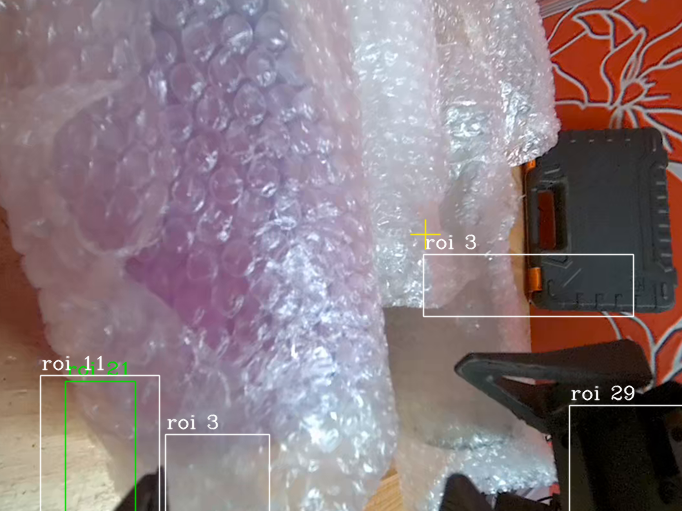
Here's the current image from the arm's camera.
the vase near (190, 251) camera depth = 4.6 inches
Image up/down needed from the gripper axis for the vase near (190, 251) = up
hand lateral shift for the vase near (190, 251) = 1.2 inches left
